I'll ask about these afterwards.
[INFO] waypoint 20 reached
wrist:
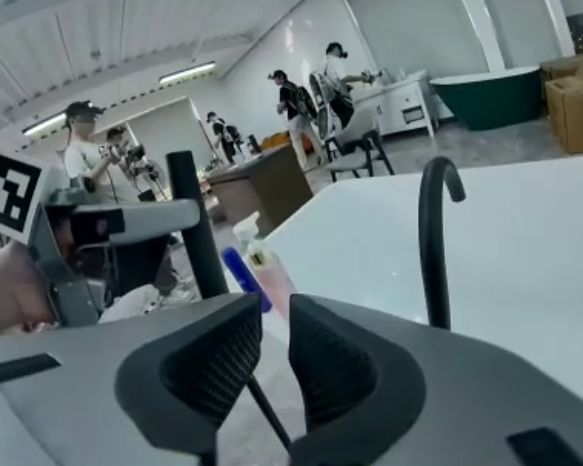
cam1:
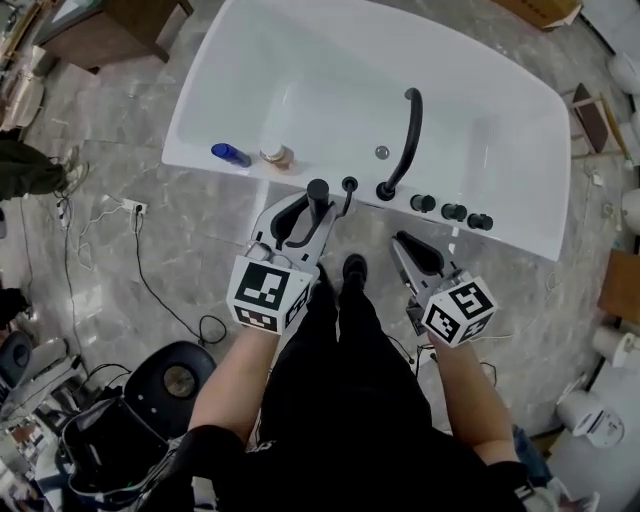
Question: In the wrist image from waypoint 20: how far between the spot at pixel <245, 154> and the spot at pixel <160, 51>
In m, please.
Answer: approximately 3.17 m

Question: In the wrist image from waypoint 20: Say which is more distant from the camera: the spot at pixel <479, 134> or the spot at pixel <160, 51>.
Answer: the spot at pixel <160, 51>

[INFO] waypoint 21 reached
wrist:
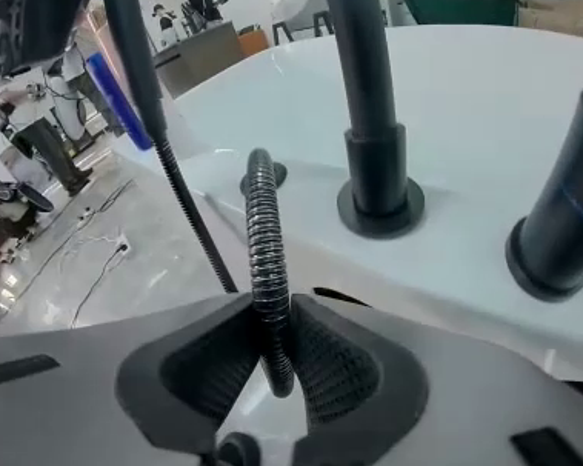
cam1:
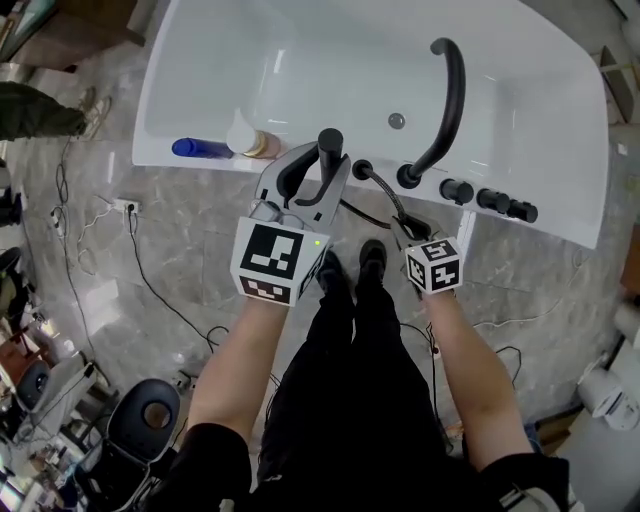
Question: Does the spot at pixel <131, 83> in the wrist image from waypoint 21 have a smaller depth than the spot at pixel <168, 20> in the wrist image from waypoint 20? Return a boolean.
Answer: true

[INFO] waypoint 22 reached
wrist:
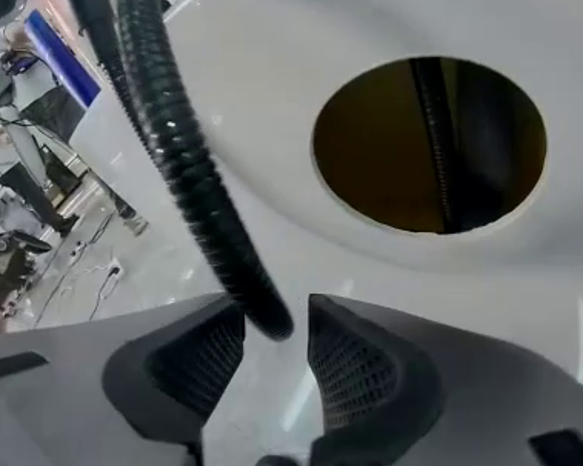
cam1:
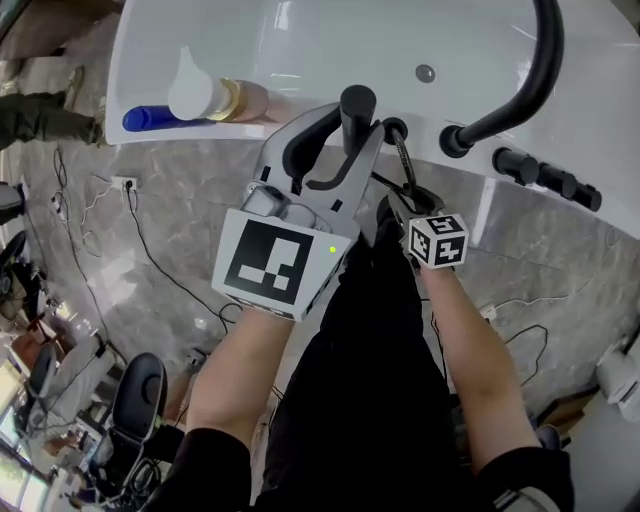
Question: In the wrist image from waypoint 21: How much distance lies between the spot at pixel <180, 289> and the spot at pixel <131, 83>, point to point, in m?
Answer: approximately 0.85 m

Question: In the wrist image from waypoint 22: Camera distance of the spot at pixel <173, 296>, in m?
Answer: approximately 0.76 m

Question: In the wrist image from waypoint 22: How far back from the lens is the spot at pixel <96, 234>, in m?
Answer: approximately 1.42 m

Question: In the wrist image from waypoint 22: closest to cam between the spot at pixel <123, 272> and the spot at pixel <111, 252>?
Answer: the spot at pixel <123, 272>

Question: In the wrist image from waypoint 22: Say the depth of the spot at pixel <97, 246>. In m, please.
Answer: approximately 1.27 m

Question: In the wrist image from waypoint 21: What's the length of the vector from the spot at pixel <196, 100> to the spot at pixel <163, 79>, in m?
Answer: approximately 1.09 m

